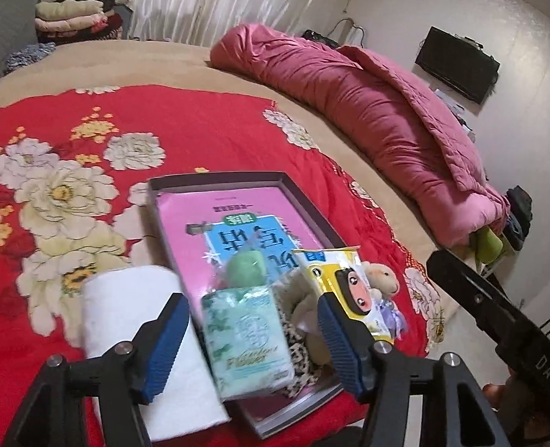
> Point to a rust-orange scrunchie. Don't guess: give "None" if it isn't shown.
None
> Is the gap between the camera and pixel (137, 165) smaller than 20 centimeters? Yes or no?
no
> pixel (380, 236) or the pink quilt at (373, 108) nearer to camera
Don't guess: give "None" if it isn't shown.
Pixel (380, 236) is closer to the camera.
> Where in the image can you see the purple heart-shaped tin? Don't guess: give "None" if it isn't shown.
None
